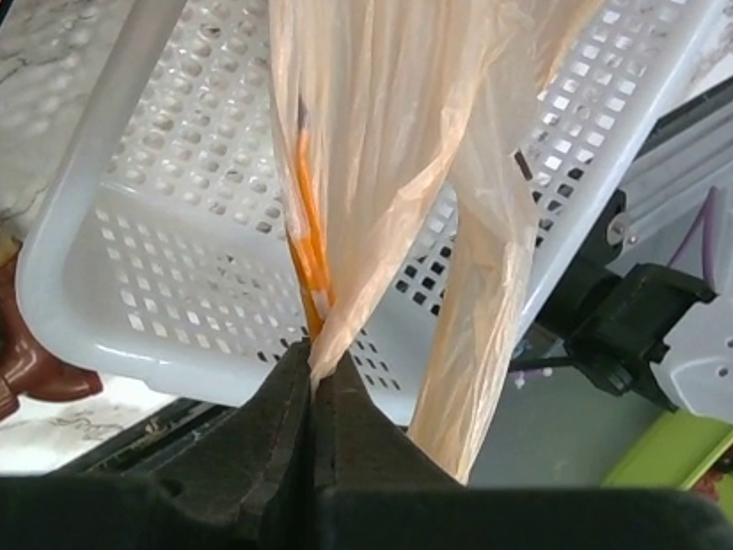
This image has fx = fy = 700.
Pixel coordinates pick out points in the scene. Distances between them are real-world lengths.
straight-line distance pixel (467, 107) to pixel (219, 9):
20 centimeters
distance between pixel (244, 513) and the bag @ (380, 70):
11 centimeters
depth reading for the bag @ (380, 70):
15 centimeters
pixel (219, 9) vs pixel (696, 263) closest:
pixel (219, 9)
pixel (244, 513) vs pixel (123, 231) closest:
pixel (244, 513)
